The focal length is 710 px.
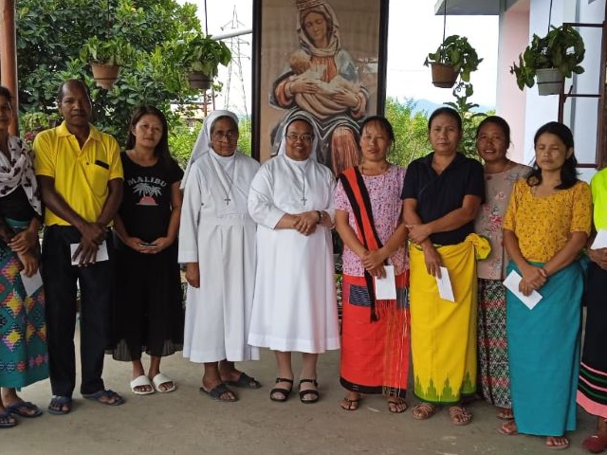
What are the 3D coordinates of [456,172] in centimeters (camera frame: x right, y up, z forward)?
(82, 29, 375)

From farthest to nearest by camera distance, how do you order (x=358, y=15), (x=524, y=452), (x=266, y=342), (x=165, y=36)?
(x=165, y=36), (x=358, y=15), (x=266, y=342), (x=524, y=452)

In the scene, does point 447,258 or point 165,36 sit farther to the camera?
point 165,36

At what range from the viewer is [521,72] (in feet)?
18.4

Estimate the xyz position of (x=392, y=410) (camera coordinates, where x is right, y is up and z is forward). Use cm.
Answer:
(51, -104, 404)

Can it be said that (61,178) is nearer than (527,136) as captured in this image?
Yes

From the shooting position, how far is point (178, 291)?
4.34 meters

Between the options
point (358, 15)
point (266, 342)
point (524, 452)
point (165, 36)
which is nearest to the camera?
point (524, 452)

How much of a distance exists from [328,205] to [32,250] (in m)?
1.63

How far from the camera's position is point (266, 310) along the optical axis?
4.17 m

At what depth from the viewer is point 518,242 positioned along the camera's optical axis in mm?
3608

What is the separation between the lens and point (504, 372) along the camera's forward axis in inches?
154

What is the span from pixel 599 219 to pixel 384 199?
1132mm

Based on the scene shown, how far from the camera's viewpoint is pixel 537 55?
545 cm

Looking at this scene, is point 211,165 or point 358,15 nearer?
point 211,165

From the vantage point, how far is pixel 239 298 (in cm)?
422

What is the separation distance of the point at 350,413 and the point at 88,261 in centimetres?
169

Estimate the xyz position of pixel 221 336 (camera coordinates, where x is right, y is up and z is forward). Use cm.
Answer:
(-49, -65, 424)

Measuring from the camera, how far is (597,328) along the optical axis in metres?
3.42

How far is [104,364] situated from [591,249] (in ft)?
10.8

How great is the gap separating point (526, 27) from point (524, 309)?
370 inches

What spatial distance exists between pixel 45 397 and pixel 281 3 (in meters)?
3.28

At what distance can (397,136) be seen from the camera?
14.2m
